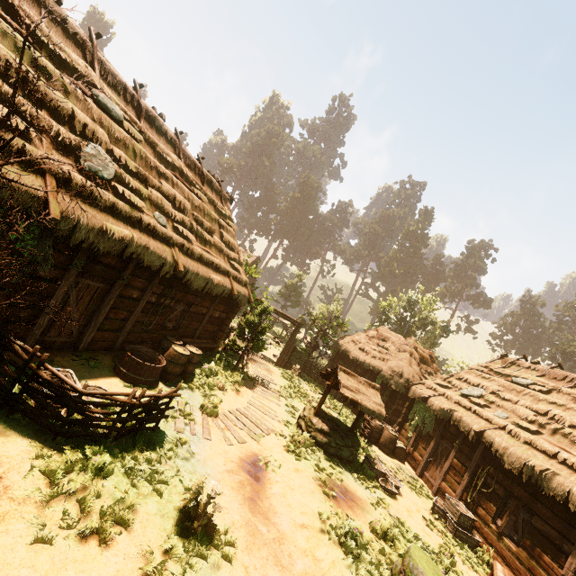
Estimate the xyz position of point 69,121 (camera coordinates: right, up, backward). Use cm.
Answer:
(-516, 395, -681)

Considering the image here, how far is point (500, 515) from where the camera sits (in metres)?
9.73

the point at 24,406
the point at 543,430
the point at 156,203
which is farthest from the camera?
the point at 543,430

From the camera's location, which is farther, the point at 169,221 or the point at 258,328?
the point at 258,328

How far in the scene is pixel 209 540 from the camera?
189 inches

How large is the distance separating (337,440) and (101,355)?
328 inches

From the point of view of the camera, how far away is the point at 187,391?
944cm

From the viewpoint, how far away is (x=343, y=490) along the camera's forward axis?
8.66 metres

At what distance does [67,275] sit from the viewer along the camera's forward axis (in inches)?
269

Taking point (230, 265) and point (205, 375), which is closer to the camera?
point (205, 375)

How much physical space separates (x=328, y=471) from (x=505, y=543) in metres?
6.01

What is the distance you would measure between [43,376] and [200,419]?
4.48m

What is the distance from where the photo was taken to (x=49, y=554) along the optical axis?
138 inches

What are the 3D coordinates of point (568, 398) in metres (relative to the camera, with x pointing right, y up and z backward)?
(11.83, -4.65, -12.15)

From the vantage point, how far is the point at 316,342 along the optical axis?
74.7 feet

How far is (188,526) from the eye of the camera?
482cm

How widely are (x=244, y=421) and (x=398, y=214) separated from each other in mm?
65727

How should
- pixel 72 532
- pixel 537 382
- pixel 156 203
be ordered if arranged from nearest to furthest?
pixel 72 532 < pixel 156 203 < pixel 537 382

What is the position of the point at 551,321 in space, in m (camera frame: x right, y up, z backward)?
(48.45, -6.21, -53.00)

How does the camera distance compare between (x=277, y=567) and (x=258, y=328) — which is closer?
(x=277, y=567)

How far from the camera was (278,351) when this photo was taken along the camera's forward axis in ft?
88.5

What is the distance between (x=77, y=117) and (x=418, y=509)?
15.7 metres

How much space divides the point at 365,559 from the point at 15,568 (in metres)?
6.07
